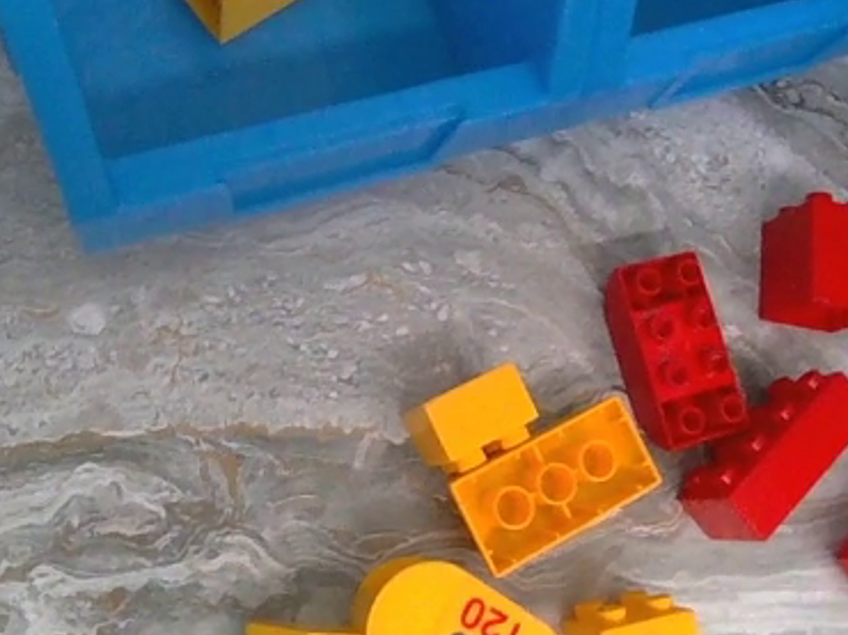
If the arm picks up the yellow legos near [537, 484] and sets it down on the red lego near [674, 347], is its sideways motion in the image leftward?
no
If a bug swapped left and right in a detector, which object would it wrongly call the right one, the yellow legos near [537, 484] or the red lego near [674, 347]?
the yellow legos
